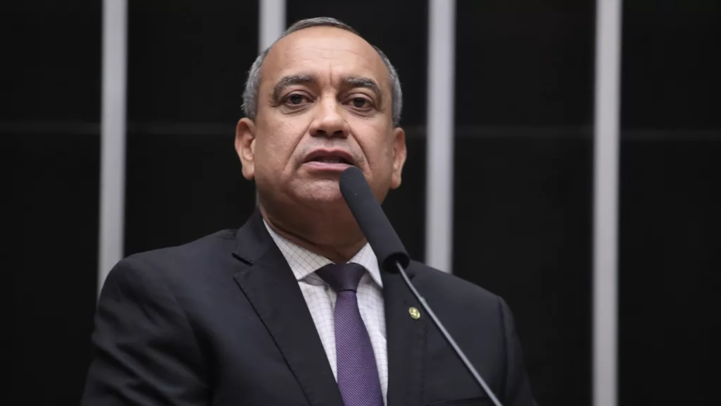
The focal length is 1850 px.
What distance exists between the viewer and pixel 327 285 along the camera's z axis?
3.97m

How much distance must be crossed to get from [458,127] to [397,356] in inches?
229

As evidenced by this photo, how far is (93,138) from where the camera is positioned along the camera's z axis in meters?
9.24

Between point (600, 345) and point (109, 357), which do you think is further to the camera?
point (600, 345)

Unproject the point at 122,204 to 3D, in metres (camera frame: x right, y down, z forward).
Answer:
(-1.17, 0.01, 9.12)

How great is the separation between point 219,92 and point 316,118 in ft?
18.3

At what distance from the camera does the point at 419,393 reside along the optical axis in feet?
12.1

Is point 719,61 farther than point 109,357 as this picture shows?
Yes

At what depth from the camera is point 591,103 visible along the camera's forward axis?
9.52 metres

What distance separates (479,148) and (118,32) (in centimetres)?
193

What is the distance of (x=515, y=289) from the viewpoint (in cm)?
958

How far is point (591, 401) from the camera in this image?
9.44m

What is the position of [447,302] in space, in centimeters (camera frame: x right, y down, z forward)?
(20, 23, 425)

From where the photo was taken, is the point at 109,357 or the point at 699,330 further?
the point at 699,330

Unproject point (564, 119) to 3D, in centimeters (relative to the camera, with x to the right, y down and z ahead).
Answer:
(106, -43, 956)

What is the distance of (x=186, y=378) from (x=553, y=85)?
6.47m

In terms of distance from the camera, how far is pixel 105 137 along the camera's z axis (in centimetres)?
906

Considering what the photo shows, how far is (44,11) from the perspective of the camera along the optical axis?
9.27 metres

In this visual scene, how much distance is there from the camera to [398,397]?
3.60m

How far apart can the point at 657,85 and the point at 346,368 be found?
245 inches

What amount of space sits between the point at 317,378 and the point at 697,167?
639cm
